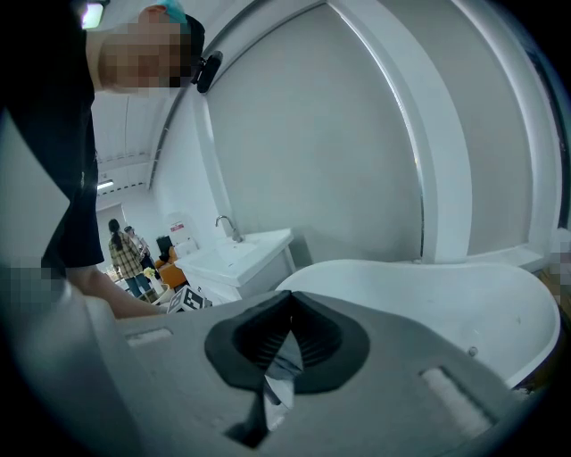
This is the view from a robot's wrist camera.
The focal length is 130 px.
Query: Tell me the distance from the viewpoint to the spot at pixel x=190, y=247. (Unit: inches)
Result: 70.6 inches
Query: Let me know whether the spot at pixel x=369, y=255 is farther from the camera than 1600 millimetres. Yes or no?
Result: no
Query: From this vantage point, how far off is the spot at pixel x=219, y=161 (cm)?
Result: 126.9 centimetres
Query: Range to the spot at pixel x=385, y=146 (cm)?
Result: 60.3 centimetres
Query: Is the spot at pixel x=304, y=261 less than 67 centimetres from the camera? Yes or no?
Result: no
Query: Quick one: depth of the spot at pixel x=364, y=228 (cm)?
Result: 81.0 centimetres
